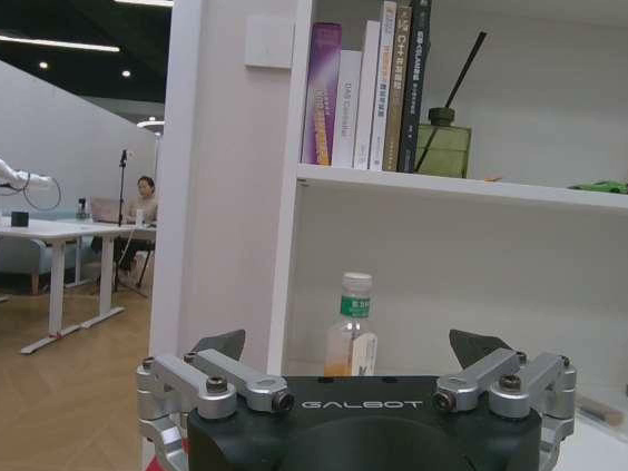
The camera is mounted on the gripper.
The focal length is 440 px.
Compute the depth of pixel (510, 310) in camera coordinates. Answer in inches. 32.2 in
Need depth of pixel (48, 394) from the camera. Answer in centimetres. 218.4 cm
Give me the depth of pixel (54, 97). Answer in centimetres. 463.3 cm
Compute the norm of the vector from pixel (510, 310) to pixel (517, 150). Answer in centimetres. 29.7 cm
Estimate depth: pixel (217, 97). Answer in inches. 31.7 in
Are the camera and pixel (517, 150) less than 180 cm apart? yes
